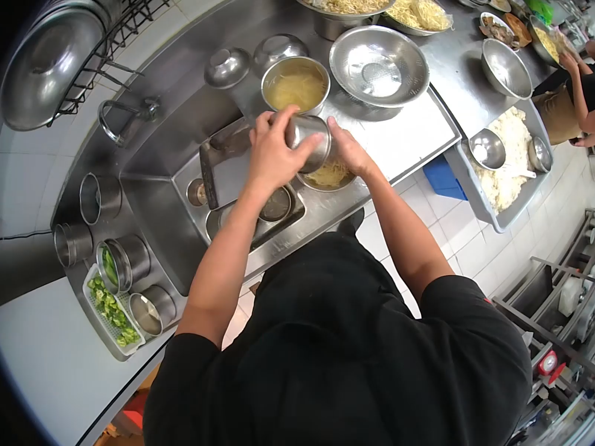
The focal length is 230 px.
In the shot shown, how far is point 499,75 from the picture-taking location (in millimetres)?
431

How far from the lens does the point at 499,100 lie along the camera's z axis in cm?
48.4

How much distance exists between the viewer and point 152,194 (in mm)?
956

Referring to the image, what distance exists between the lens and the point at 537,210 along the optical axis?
1.194 metres

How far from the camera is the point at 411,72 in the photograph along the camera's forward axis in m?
0.469

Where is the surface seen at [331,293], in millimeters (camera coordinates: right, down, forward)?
(46, 98, 305)

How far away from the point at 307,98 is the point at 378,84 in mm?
207

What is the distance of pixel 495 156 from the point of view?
1.847 ft

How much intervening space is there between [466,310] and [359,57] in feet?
2.106

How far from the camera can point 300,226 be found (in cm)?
59.6

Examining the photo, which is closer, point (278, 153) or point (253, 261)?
point (278, 153)

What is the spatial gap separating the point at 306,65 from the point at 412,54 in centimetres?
30.2

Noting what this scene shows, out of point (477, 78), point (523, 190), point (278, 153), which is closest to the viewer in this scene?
point (278, 153)

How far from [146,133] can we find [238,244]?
0.602m

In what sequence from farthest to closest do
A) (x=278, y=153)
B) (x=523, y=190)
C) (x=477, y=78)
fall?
(x=523, y=190)
(x=477, y=78)
(x=278, y=153)

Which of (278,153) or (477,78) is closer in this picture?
(278,153)

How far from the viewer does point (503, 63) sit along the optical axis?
387 millimetres

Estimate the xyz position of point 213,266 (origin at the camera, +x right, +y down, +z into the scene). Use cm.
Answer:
(-13.1, 6.8, 33.5)

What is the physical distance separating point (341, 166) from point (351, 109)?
195 millimetres

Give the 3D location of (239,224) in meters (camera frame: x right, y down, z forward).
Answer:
(-0.090, 0.003, 0.349)

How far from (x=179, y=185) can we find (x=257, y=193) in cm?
81.2

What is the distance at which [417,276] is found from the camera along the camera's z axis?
35.9 cm
